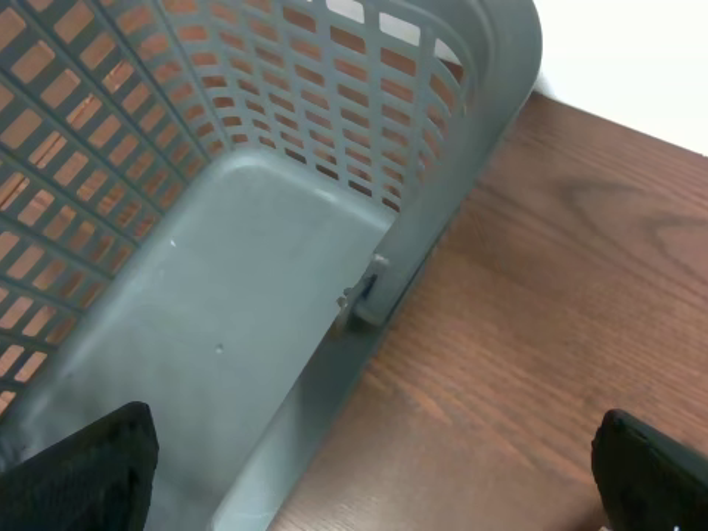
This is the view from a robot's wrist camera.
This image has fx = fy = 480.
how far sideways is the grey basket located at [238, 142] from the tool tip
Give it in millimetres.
136 mm to the left
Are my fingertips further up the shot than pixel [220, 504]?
yes
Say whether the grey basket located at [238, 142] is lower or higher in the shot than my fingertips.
higher
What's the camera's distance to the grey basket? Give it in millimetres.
approx. 454 mm
